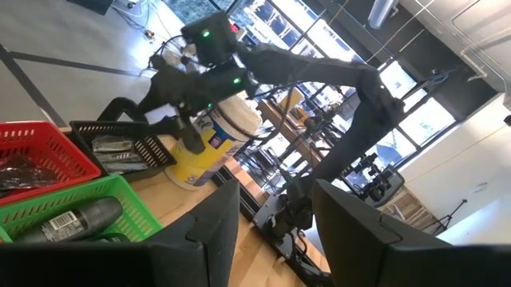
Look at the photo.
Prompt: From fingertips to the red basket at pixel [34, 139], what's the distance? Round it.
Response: 38 centimeters.

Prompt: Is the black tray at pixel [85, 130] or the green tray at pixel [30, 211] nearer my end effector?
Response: The green tray.

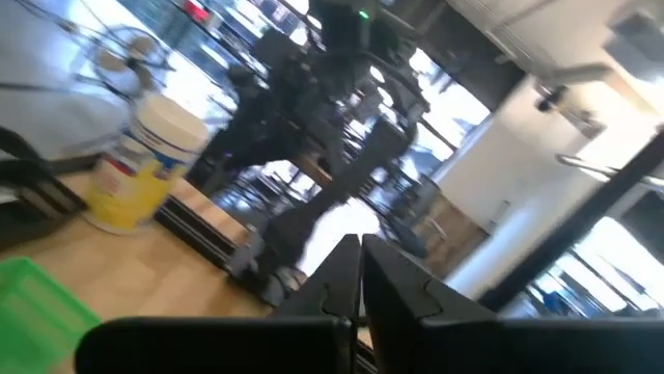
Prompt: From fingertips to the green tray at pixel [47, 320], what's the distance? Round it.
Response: 40 centimeters.

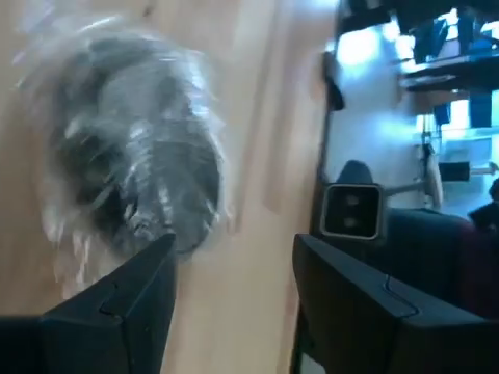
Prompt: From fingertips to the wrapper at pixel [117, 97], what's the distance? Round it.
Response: 8 centimeters.

